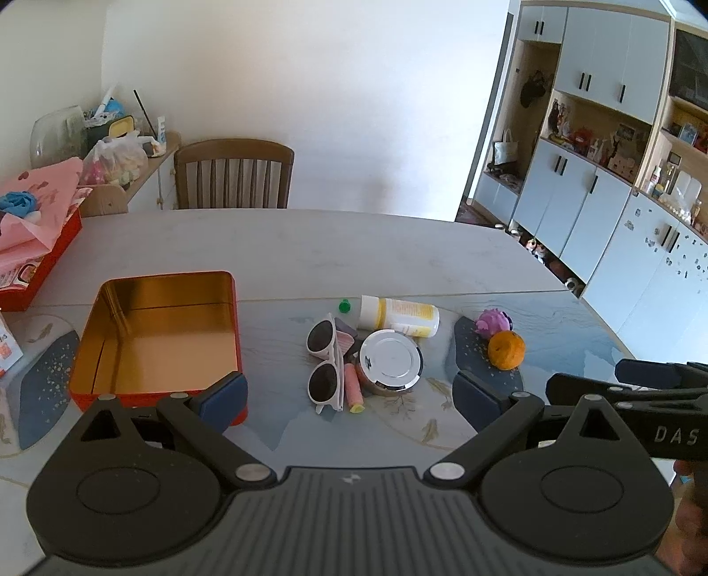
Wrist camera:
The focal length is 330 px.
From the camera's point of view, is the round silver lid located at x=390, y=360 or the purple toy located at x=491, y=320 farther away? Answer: The purple toy
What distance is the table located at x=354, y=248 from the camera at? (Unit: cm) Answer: 61.8 cm
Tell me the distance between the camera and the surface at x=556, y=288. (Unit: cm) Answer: 64.3 cm
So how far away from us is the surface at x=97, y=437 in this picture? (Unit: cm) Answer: 6.5 cm
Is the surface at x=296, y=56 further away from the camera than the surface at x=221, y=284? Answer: Yes
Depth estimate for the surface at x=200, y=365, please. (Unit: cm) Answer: 35.6 cm
